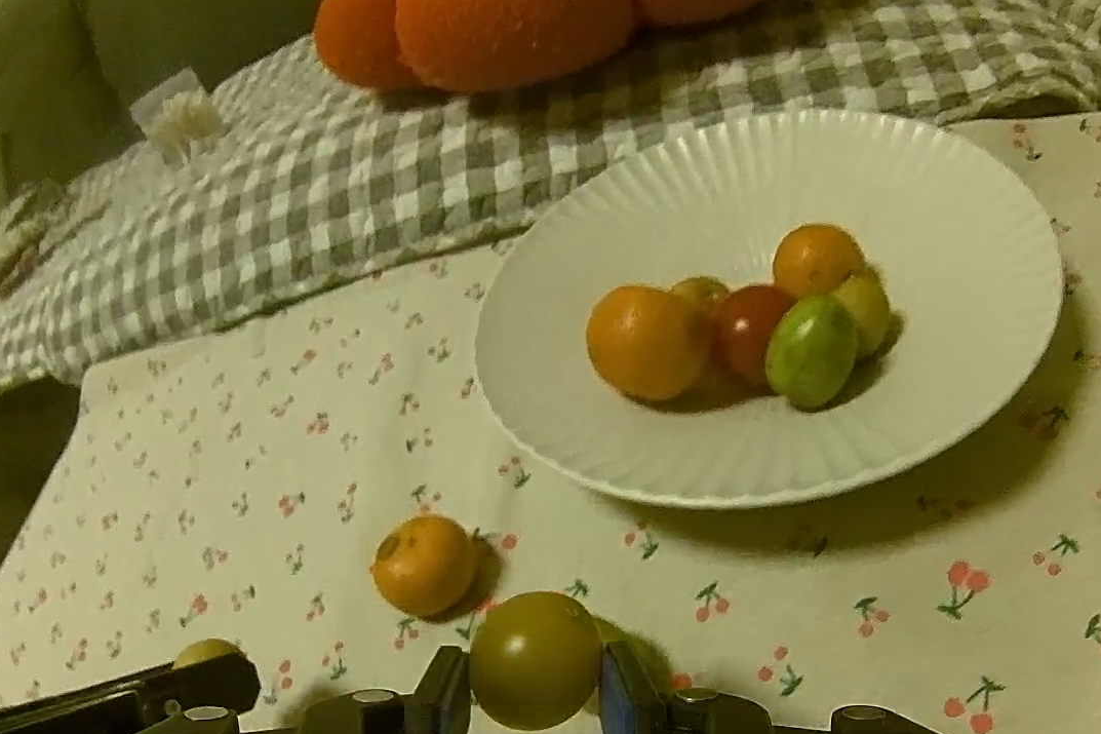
Suppose a depth sensor's output is colored so far things are bright and near things are dark. Which of the brownish-green tomato located at [533, 665] or the orange located at [646, 336] shows up darker?
1. the brownish-green tomato
2. the orange
1

If you edit the photo so the orange located at [646, 336] and the green fruit located at [818, 341] trade places, would the orange located at [646, 336] then be on the left or right of the green fruit located at [818, 341]?
1. left
2. right
2

Turn this photo 90° to the right: does the brownish-green tomato located at [533, 665] end up below or above the green fruit located at [818, 341]?
1. above
2. below
1

